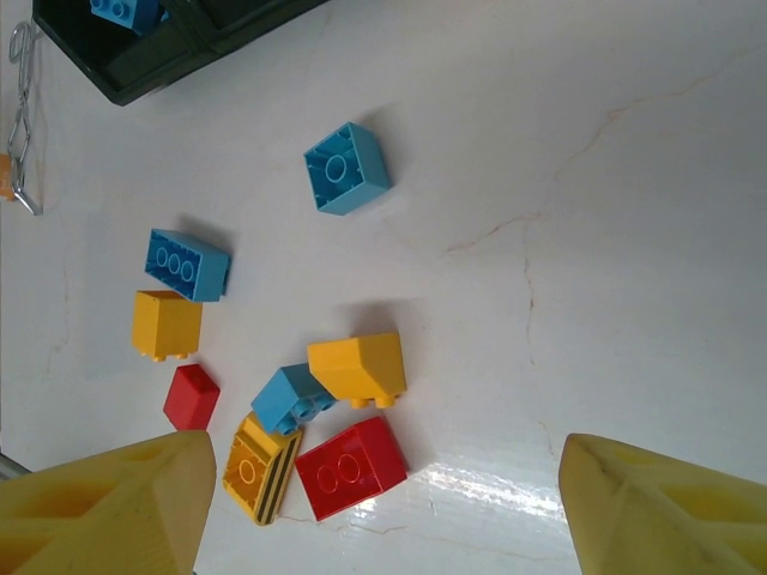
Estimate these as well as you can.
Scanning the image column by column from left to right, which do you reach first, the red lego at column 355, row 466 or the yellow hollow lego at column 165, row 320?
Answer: the yellow hollow lego
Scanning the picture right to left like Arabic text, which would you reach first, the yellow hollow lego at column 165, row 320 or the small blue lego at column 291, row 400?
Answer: the small blue lego
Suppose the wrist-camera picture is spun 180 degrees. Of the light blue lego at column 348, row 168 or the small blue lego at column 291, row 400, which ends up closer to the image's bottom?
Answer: the light blue lego
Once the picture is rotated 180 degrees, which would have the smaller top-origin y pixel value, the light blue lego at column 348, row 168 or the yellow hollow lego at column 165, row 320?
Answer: the yellow hollow lego
